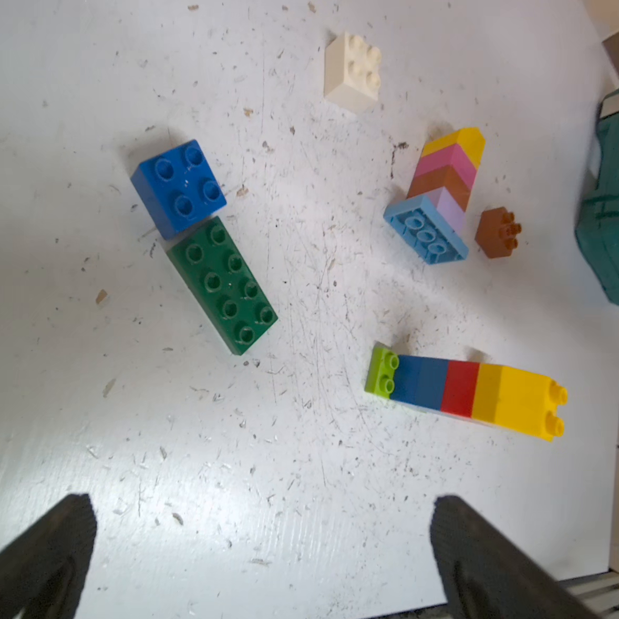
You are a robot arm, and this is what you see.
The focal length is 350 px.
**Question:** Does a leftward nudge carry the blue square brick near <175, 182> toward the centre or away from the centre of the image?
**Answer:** away from the centre

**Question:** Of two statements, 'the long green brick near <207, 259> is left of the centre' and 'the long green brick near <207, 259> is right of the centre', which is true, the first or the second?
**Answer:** the first

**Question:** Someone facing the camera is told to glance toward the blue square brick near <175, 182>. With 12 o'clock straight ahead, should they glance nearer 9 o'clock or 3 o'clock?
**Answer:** 3 o'clock

